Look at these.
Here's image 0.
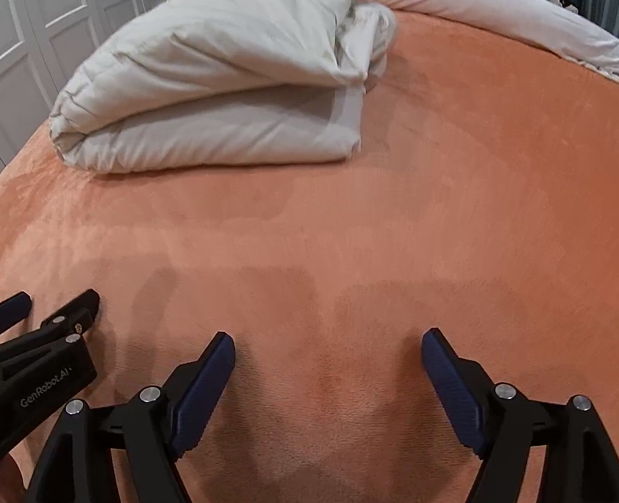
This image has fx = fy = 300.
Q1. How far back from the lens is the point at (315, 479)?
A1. 3.4 inches.

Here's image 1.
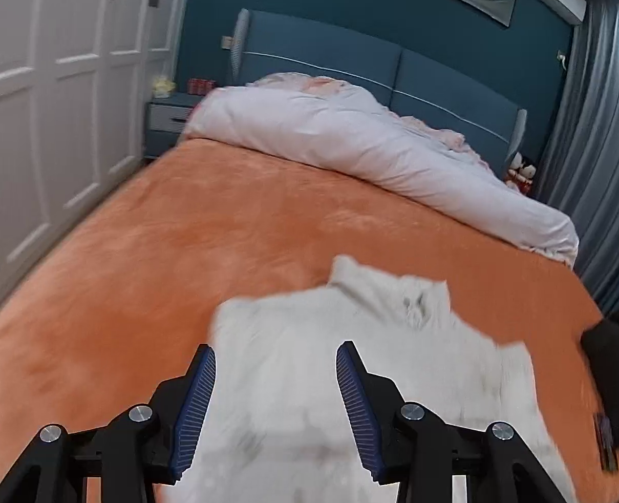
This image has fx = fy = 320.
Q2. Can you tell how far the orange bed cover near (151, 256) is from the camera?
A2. 18.6 inches.

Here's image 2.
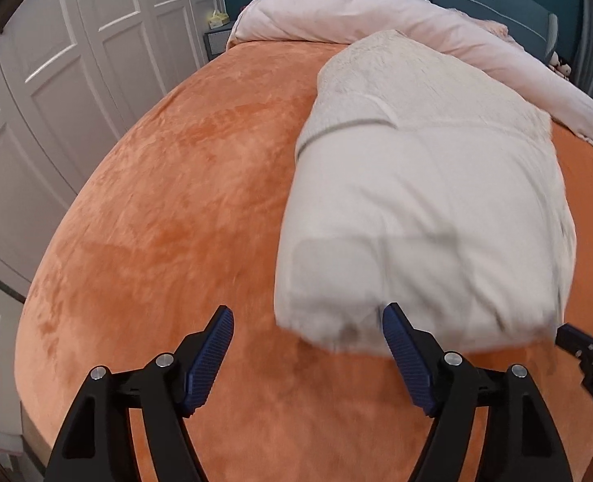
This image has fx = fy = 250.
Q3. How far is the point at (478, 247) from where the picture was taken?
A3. 4.1 inches.

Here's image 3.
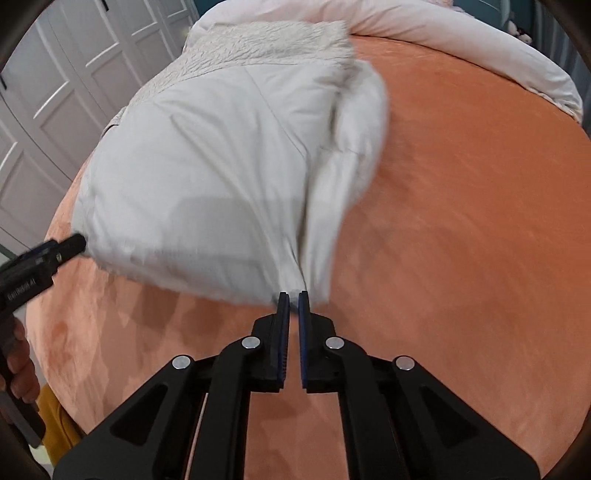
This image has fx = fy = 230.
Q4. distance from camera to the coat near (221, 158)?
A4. 4.4 inches.

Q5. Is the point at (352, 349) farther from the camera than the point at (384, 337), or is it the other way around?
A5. The point at (384, 337).

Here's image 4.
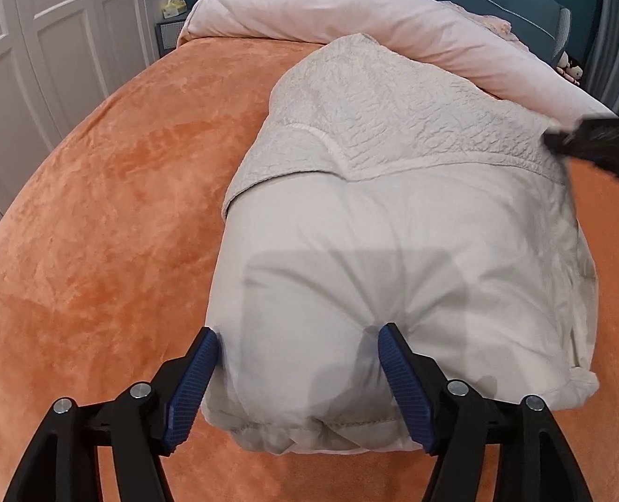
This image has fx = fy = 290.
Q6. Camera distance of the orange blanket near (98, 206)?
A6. 9.6 inches.

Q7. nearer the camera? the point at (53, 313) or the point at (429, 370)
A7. The point at (429, 370).

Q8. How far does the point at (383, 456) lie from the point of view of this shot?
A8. 6.2 inches.

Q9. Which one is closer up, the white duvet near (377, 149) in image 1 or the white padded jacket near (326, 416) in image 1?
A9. The white padded jacket.

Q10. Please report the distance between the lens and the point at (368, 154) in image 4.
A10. 6.0 inches.

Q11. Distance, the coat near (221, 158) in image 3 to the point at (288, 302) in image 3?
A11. 3.3 inches.

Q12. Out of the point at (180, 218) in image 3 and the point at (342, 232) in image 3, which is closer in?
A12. The point at (180, 218) in image 3.

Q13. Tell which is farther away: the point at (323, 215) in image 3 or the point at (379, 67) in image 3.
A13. The point at (379, 67) in image 3.

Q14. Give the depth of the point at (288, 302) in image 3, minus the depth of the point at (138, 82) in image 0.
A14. -1.2 inches.

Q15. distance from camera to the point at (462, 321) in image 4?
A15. 4.5 inches.

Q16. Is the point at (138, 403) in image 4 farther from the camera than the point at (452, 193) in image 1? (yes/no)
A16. No.

